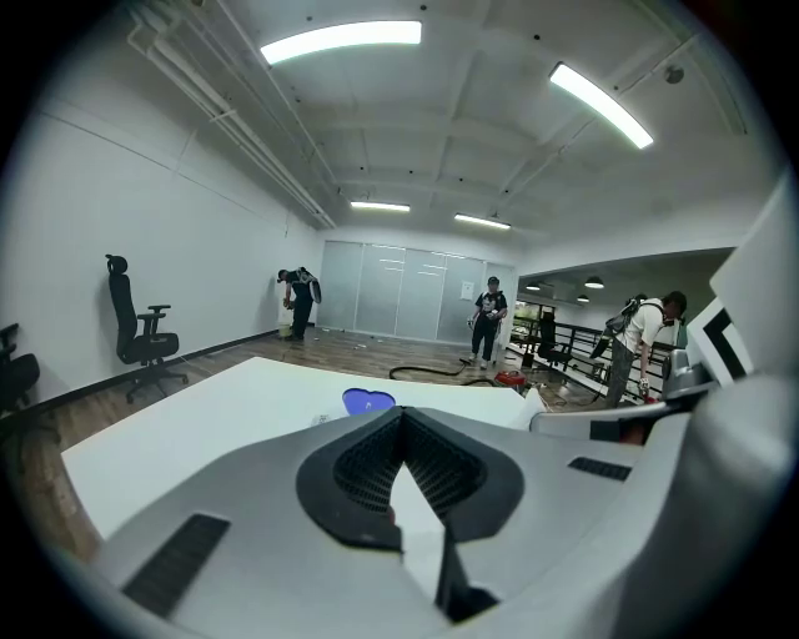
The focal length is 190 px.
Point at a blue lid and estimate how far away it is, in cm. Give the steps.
Location: (370, 401)
Endpoints: (343, 401), (395, 401)
Size in pixels = 395 − 343 = 52 px
True size ≈ 10.4 cm
Depth = focal length × true size / size in pixels = 190 × 10.4 / 52 = 38.0 cm
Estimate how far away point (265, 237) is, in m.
2.732
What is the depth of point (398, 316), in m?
4.668
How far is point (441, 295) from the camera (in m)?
4.652
